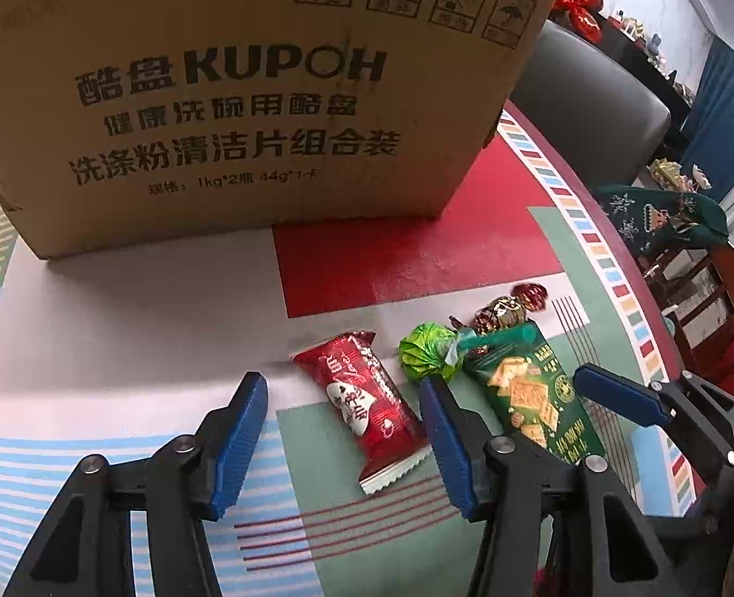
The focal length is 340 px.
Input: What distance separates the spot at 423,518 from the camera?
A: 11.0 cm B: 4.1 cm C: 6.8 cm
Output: A
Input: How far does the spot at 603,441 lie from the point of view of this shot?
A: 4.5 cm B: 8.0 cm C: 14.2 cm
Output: C
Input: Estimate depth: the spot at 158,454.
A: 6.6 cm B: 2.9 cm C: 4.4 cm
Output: A
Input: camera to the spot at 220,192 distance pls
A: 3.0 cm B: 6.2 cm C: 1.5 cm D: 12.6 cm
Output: D
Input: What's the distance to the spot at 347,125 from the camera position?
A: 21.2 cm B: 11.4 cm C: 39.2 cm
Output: B
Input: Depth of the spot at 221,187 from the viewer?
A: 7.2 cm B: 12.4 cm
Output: B
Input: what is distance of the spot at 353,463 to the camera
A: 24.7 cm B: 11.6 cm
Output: B
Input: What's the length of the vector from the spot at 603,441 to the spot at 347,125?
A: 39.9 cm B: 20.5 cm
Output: B
